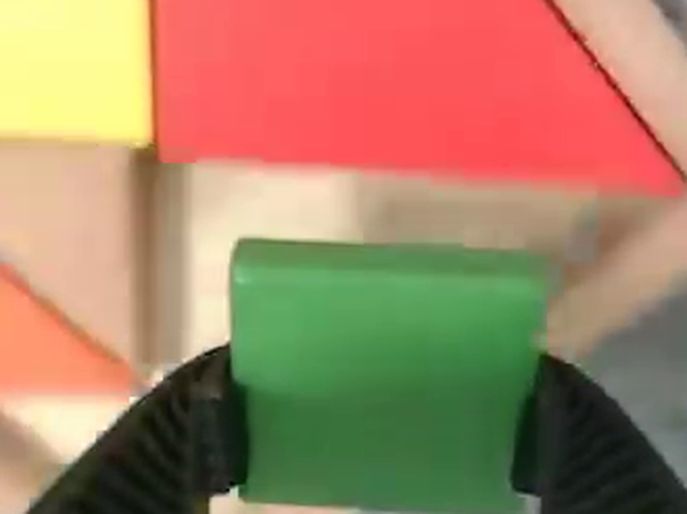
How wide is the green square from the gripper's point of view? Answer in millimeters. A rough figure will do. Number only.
35
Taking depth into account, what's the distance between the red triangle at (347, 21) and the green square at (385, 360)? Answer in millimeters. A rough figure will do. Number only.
41
